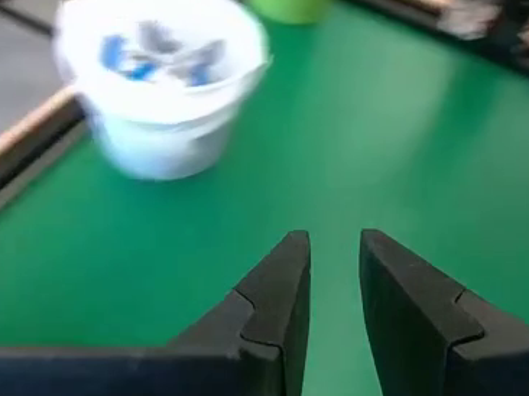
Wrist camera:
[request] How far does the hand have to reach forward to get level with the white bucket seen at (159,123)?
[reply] 233mm
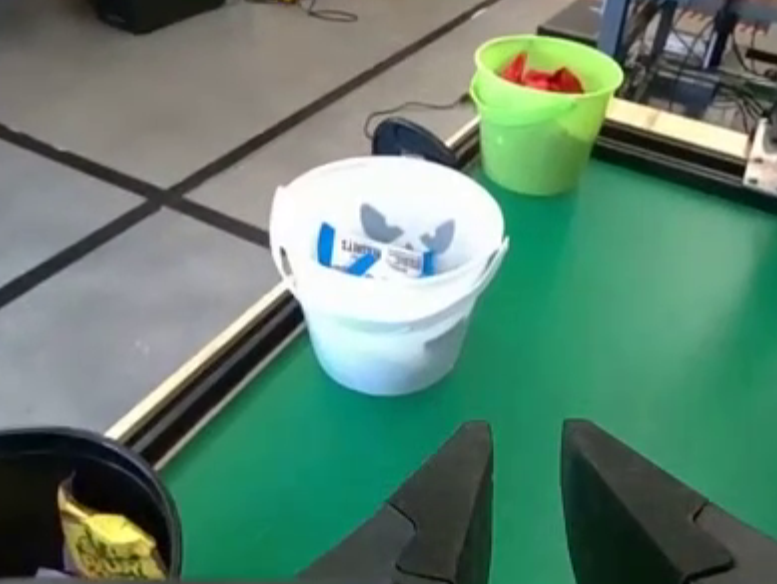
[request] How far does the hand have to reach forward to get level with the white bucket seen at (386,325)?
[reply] 276mm
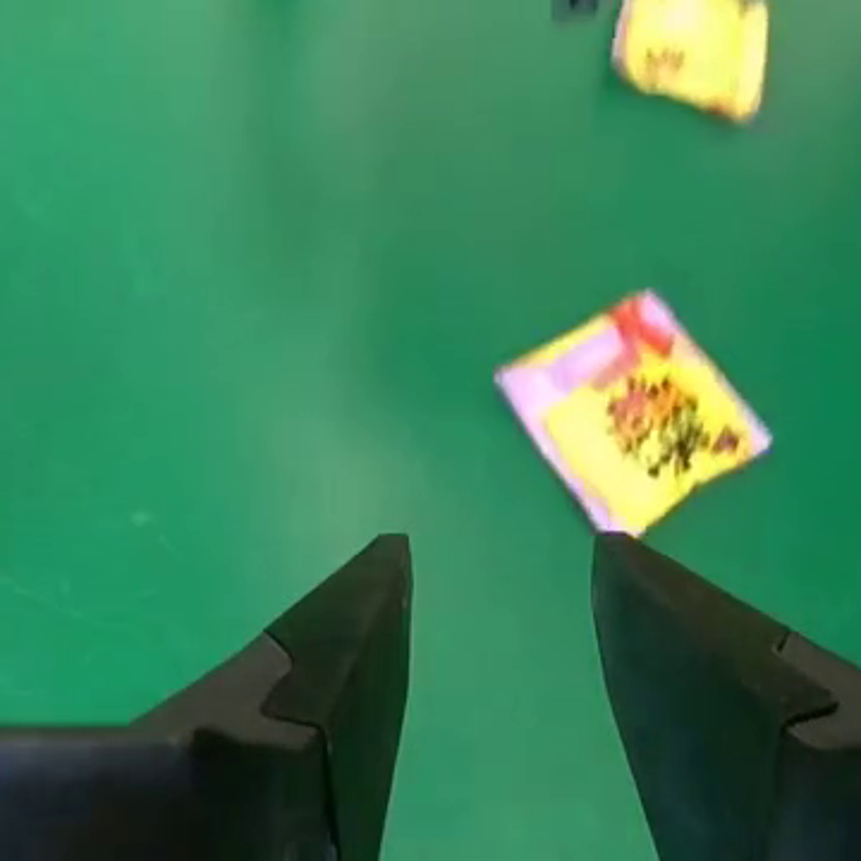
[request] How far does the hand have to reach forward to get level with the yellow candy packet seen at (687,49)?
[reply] 319mm
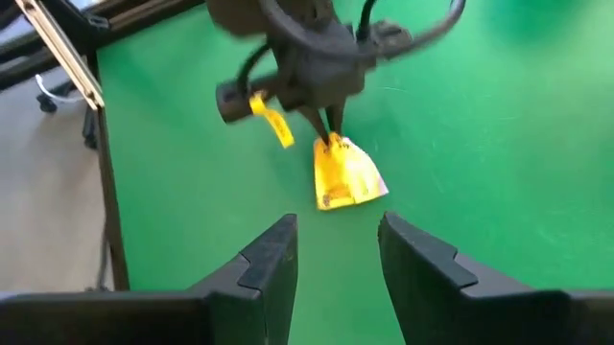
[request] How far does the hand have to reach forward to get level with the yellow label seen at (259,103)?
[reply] 170mm
